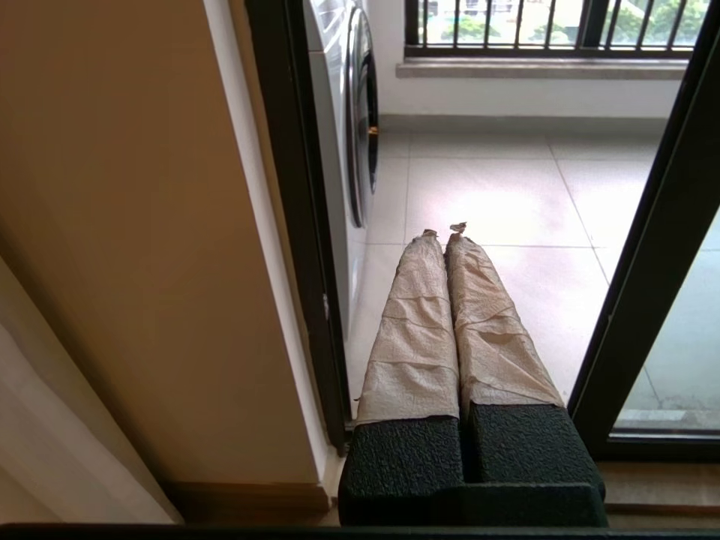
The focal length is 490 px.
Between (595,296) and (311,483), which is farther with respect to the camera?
(595,296)

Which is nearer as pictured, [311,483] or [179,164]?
[179,164]

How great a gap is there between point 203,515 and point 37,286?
582 mm

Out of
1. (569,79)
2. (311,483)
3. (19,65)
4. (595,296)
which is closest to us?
(19,65)

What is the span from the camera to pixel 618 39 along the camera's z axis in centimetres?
219.9

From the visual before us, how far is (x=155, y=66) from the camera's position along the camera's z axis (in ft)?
1.627

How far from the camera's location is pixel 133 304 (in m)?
0.729

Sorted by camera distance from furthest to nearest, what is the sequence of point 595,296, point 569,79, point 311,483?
1. point 569,79
2. point 595,296
3. point 311,483

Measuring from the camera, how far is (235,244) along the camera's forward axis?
0.619 m

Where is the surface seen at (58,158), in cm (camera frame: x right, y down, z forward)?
(-34.5, -12.8, 59.0)

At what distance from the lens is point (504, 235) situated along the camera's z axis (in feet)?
5.402

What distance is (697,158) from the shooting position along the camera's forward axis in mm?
554

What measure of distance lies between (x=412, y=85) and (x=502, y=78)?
41.2 centimetres

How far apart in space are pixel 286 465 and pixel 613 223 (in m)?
1.364

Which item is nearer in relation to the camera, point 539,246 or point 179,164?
point 179,164

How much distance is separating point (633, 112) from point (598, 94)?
0.644ft

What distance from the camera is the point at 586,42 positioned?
2.247m

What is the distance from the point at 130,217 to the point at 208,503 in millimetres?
701

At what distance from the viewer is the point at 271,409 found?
2.724ft

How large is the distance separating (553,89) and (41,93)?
6.920 feet

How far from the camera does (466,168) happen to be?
196.8cm

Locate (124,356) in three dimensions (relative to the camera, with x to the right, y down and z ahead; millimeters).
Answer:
(-378, 141, 816)

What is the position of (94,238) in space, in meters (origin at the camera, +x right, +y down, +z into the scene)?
(-0.344, -0.041, 0.661)
